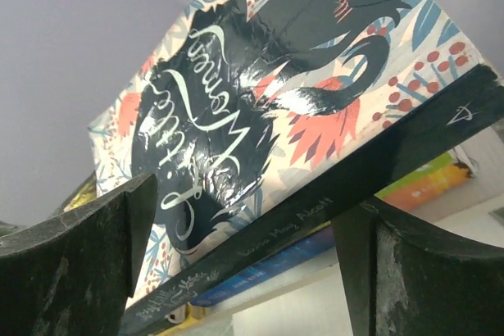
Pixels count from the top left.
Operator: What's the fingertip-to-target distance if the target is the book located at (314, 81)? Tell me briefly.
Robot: Measured at the fingertips, my distance to the book located at (314, 81) is 0.060 m.
